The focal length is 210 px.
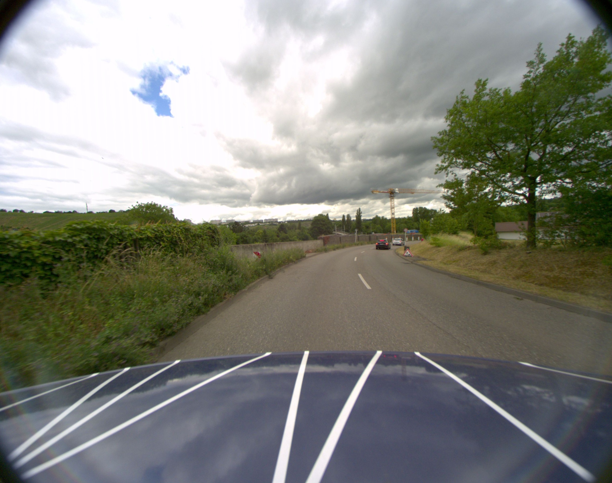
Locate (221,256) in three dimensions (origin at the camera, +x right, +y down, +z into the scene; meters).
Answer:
(-2.49, 0.36, 6.24)

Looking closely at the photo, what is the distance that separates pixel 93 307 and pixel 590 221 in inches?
472

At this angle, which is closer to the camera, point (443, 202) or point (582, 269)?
point (582, 269)

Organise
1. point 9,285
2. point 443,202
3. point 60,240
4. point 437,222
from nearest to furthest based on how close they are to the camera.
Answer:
point 9,285 < point 60,240 < point 443,202 < point 437,222

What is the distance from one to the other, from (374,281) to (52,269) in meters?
8.98

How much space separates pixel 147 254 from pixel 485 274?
11844mm

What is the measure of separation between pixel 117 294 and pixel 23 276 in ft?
3.22

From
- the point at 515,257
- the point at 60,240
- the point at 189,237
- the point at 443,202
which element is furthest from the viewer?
the point at 443,202

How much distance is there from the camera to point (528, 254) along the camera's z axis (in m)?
8.89

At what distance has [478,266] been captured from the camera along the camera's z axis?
10.1m

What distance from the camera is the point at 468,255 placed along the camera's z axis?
40.3 ft

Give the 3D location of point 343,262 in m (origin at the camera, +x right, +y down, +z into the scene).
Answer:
(2.77, 1.42, 16.33)

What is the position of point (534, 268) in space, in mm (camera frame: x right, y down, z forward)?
(8084, 875, 7650)

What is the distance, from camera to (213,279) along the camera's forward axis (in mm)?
4866

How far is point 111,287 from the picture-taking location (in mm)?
3418

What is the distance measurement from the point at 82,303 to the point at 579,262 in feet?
39.4

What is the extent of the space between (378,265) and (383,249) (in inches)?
598

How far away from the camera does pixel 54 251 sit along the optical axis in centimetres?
299

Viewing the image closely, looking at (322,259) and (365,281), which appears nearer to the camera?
(365,281)

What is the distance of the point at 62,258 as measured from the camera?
10.1ft

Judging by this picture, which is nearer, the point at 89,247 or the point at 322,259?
the point at 89,247

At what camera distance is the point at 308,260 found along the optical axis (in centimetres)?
1640

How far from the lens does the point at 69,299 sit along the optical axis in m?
2.91
